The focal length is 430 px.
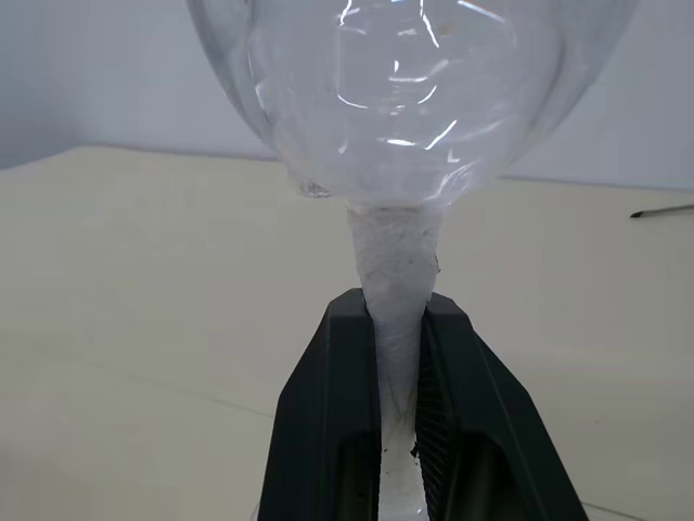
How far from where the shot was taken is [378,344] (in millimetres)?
77

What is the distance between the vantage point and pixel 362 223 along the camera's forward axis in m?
0.079

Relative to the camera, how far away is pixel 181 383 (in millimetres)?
228

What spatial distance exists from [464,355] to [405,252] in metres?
0.021

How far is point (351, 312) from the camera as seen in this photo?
0.245 ft

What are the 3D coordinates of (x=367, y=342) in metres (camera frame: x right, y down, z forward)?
(0.003, 0.013, 0.069)

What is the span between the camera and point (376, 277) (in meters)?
0.077

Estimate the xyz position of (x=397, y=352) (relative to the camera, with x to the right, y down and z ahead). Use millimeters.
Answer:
(9, 16, 77)

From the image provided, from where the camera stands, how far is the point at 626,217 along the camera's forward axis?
38.9cm

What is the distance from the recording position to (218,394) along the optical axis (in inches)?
8.70

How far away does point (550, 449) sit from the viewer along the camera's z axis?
0.059m

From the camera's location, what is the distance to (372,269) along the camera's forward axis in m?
0.077

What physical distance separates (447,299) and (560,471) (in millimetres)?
32

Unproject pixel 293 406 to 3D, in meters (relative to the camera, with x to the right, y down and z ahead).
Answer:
(-0.008, 0.021, 0.062)
